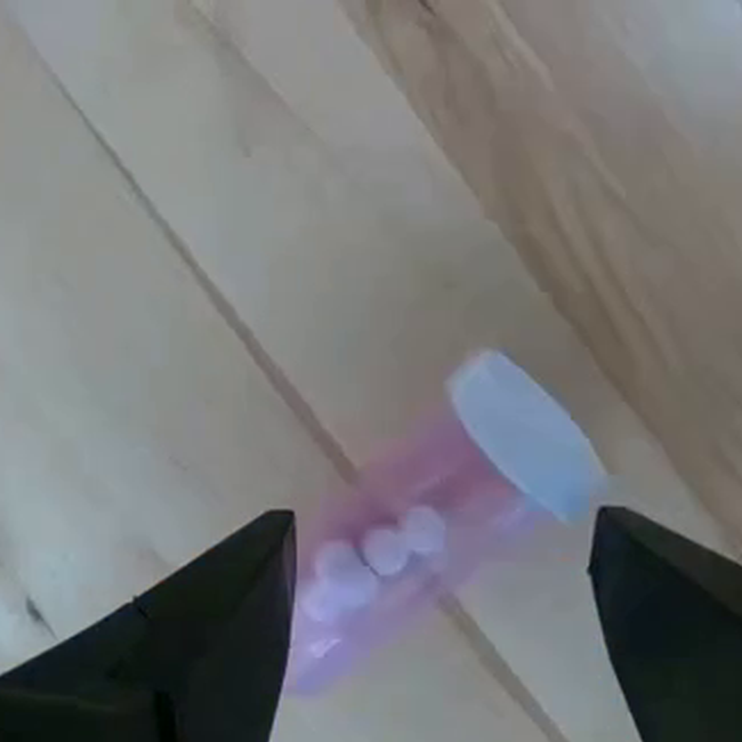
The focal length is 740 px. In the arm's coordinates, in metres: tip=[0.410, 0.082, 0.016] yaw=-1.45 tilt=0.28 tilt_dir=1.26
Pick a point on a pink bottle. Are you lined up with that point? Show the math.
Pink bottle: pixel (428, 514)
Going straight down, the gripper lands at: (468, 499)
Gap right in the picture ≈ -0.006 m
Gap up in the picture ≈ -0.003 m
Picture right, in the arm's axes = (cos(yaw), sin(yaw)) = (cos(-1.45), sin(-1.45)) = (0.121, -0.993)
Picture up, in the arm's axes = (-sin(yaw), cos(yaw)) = (0.993, 0.121)
Move = gap right × picture right + gap up × picture up = -0.006 × (0.121, -0.993) + (-0.003) × (0.993, 0.121) = (-0.004, 0.006) m
Target = tip + move = (0.410, 0.082) + (-0.004, 0.006) = (0.406, 0.088) m
Distance to move = √((-0.004)² + 0.006²) = 0.007 m
Lined up (within 0.02 m)? 0.007 < 0.02, so yes
